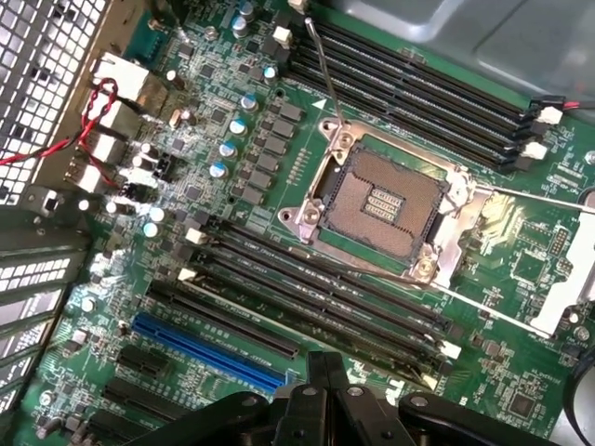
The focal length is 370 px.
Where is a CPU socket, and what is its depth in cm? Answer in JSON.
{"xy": [407, 214], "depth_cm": 20.7}
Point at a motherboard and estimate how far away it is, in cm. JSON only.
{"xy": [271, 229], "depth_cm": 20.9}
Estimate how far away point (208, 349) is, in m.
0.200
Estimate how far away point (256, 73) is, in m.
0.207
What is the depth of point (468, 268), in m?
0.210
